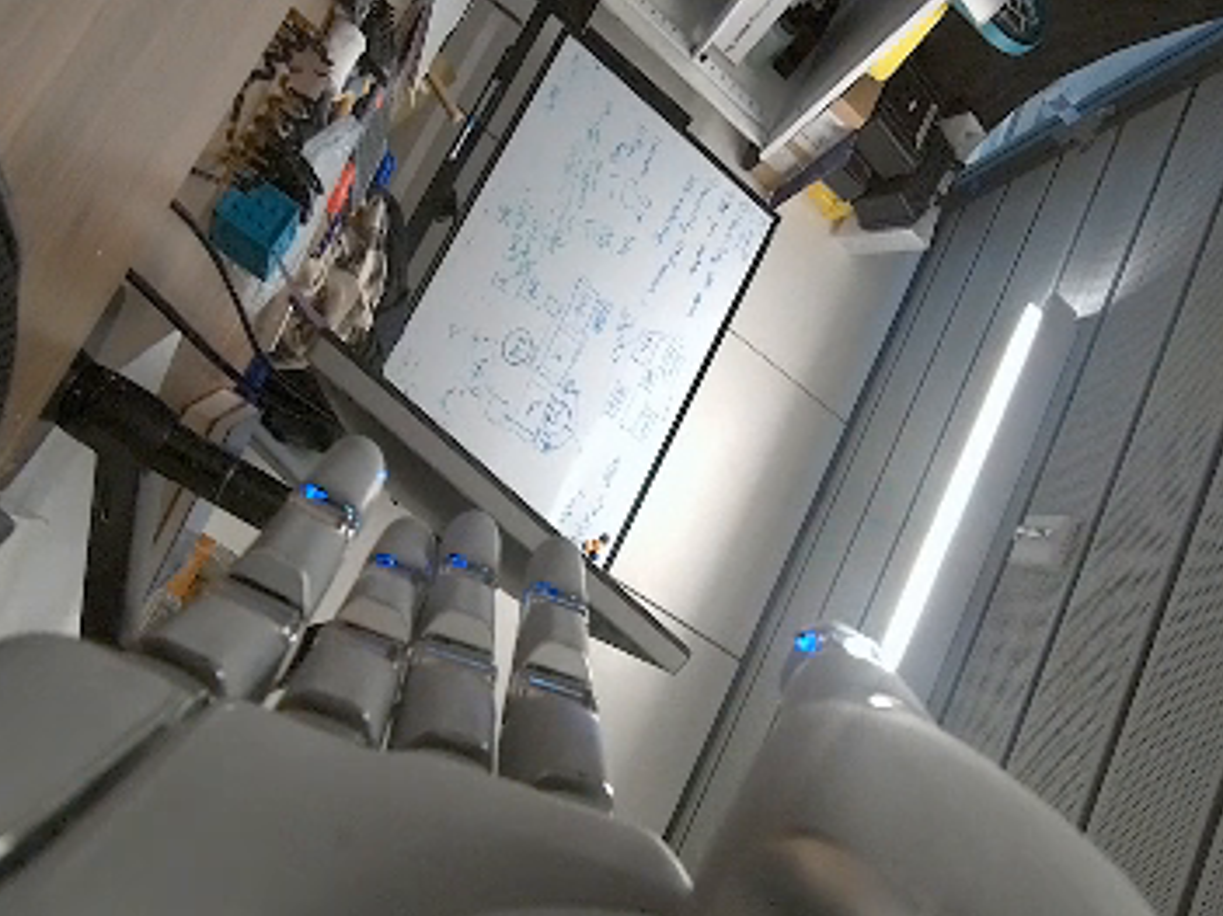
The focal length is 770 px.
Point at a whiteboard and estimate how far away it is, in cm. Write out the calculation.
Location: (548, 360)
Edges: (460, 230), (706, 362)
Apparent span = √((706 − 460)² + (362 − 230)²) = 279 px
True span ≈ 77.9 cm
Distance from the camera = focal length × true span / apparent span = 770 × 77.9 / 279 = 215.0 cm
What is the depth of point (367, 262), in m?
1.49
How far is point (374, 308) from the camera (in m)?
1.59
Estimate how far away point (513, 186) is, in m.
2.13
